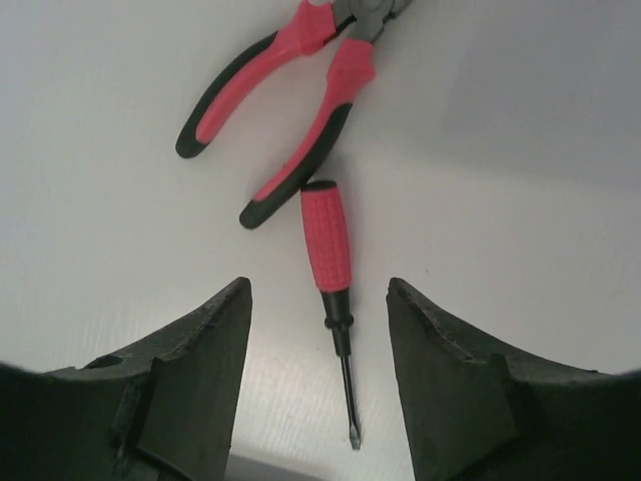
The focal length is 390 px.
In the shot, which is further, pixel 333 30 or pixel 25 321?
pixel 25 321

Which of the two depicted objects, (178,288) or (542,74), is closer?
(542,74)

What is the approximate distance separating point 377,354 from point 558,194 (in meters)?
0.127

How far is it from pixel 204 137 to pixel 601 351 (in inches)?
9.35

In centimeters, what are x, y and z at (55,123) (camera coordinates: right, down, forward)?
(-15.7, -6.8, 22.7)

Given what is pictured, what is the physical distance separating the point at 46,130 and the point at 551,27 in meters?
0.275

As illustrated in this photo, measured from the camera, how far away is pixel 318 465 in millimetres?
248

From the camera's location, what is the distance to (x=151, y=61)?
0.210 meters

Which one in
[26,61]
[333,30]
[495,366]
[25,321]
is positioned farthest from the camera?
[25,321]

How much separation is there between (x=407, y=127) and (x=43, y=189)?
219 mm

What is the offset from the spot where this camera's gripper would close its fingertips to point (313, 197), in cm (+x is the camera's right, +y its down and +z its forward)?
(-0.3, -3.8, 4.4)

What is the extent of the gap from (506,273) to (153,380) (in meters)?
0.188

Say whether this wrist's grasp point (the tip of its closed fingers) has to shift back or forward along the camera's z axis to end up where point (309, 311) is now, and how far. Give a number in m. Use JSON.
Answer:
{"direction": "forward", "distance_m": 0.077}

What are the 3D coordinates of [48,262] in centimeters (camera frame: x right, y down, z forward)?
(-17.6, 1.4, 24.8)

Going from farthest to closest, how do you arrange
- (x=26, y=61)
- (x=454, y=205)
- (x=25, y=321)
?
1. (x=25, y=321)
2. (x=26, y=61)
3. (x=454, y=205)

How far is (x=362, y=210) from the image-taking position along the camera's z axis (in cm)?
20.9

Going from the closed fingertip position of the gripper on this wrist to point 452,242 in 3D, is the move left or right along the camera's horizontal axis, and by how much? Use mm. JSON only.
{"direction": "right", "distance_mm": 69}

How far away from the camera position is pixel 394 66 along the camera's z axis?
19.2 cm

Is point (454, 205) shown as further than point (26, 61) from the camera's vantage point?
No

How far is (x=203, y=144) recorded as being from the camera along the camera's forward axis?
0.693 feet

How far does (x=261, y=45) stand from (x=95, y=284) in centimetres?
17.8

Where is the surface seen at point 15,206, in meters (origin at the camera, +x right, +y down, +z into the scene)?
(-0.194, -0.021, 0.244)

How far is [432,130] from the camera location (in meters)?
0.195

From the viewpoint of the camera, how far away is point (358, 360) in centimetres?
22.8

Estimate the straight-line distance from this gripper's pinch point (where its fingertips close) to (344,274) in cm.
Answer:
5.5

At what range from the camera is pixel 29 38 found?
0.717ft

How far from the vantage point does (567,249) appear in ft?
0.645
